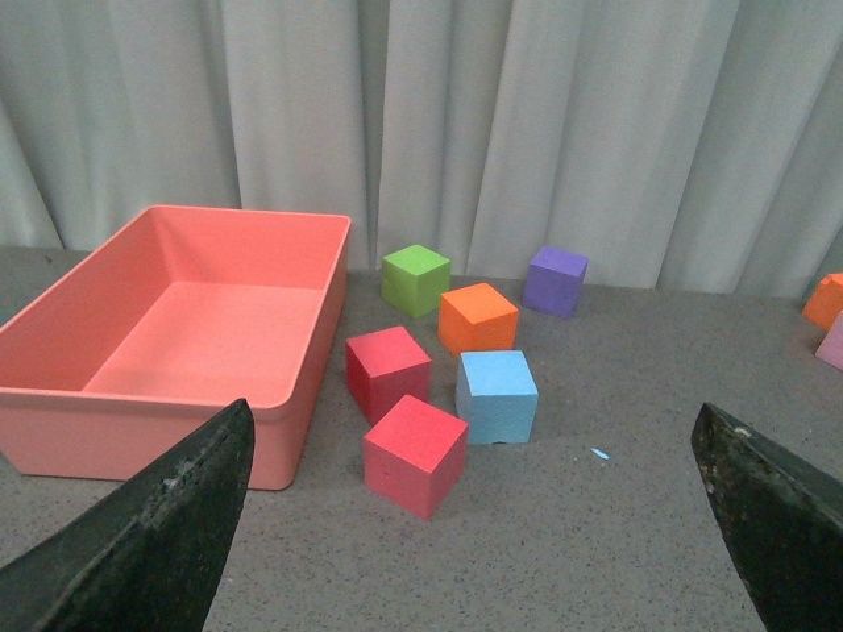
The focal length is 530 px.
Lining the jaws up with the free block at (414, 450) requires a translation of 1 centimeter to the left and 20 centimeters down.
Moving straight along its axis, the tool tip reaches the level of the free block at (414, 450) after 21 centimeters.
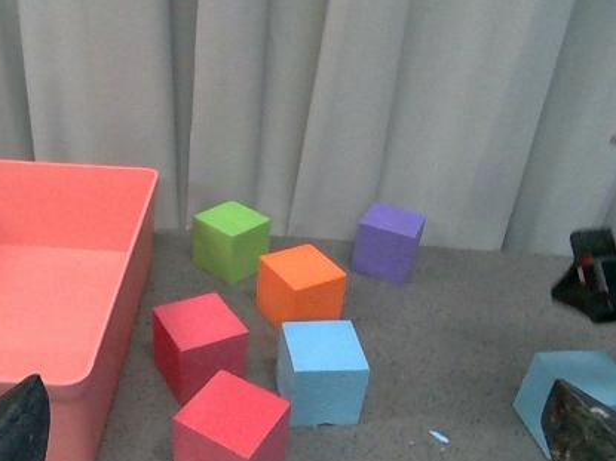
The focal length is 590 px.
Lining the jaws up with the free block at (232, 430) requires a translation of 1 centimeter to the left and 20 centimeters down.
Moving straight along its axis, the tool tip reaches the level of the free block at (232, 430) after 21 centimeters.
